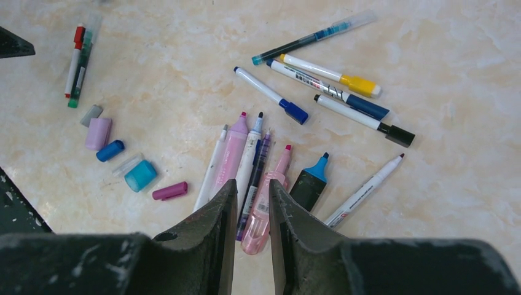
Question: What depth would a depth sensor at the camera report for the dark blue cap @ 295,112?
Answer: approximately 28.0 cm

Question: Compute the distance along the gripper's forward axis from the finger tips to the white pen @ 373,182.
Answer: approximately 6.0 cm

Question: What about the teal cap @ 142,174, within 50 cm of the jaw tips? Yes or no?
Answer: yes

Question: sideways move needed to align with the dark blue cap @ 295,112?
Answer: right: 4.1 cm

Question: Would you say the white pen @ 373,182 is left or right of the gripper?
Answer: right

